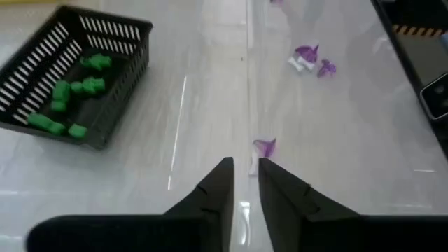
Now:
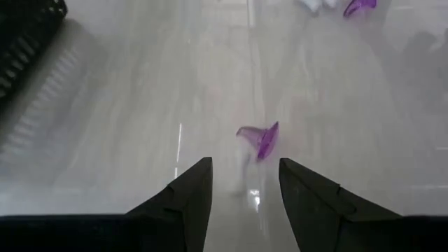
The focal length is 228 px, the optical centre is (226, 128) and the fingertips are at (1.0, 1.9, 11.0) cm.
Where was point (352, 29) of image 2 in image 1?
[321, 85]
